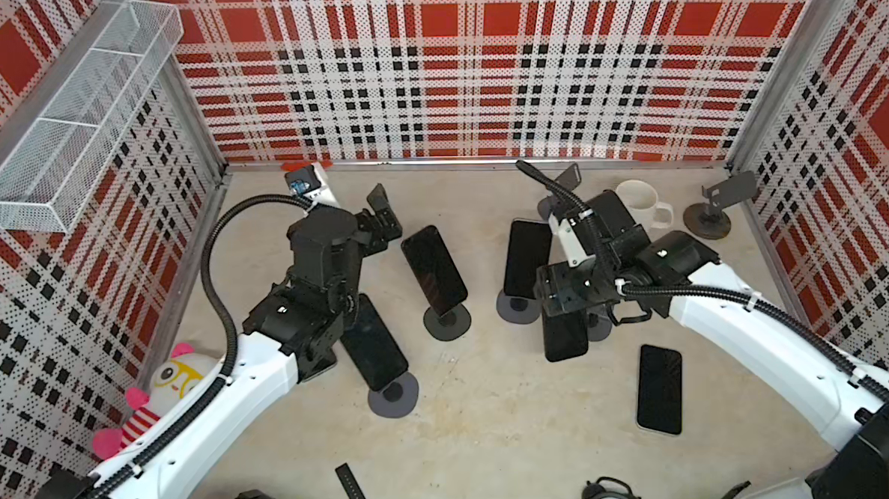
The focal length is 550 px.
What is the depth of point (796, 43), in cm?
101.8
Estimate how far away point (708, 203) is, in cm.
107.1
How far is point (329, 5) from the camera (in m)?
0.979
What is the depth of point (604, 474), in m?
0.824
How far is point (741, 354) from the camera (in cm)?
50.5
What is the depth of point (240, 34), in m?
1.017
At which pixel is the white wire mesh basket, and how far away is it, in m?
(43, 184), 0.694 m
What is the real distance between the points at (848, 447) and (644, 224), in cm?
68.3
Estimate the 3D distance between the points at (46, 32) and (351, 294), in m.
0.590
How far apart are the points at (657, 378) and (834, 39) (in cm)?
66.8
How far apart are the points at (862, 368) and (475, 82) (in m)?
0.840
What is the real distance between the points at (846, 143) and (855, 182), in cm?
6.9
